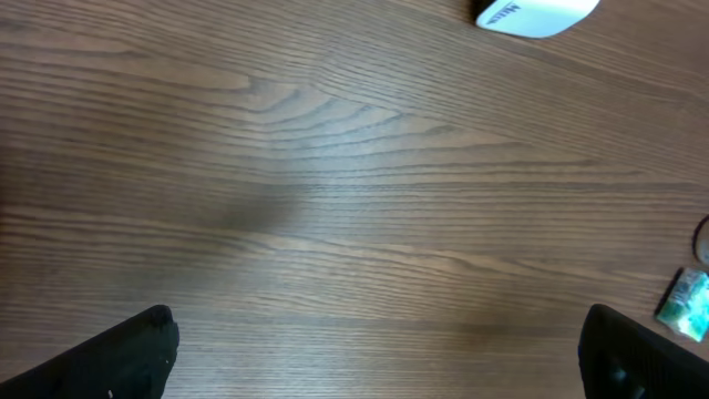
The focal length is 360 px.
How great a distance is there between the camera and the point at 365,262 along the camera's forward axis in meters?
0.328

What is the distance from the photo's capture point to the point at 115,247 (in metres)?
0.269

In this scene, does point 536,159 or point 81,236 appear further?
point 536,159

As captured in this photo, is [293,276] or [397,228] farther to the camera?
[397,228]

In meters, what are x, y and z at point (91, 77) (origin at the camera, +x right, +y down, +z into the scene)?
(-0.187, -0.087, 0.251)

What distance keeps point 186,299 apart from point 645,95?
0.513 m

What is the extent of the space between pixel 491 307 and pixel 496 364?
68 millimetres

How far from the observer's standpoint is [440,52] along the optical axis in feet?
1.060

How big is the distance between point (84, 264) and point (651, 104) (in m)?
0.577

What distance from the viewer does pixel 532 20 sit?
30.9 centimetres

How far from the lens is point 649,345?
70 millimetres

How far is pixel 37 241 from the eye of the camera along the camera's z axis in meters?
0.255

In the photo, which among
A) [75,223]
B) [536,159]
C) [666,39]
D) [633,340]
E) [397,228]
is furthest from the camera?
[666,39]

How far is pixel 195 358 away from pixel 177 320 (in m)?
0.037

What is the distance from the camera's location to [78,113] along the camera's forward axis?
0.252 m

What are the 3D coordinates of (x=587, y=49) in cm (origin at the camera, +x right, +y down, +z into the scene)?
(24.0, -15.7, 36.9)

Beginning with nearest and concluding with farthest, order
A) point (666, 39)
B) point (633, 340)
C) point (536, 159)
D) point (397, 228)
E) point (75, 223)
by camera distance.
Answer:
point (633, 340)
point (75, 223)
point (397, 228)
point (536, 159)
point (666, 39)

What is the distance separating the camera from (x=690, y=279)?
44.4 centimetres

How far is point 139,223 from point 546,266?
1.296ft

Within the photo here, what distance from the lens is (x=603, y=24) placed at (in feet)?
1.214

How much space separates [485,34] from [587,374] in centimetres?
32.0

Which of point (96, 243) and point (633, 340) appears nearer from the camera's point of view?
point (633, 340)

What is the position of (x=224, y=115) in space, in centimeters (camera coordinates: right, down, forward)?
(-10.2, -6.6, 27.9)
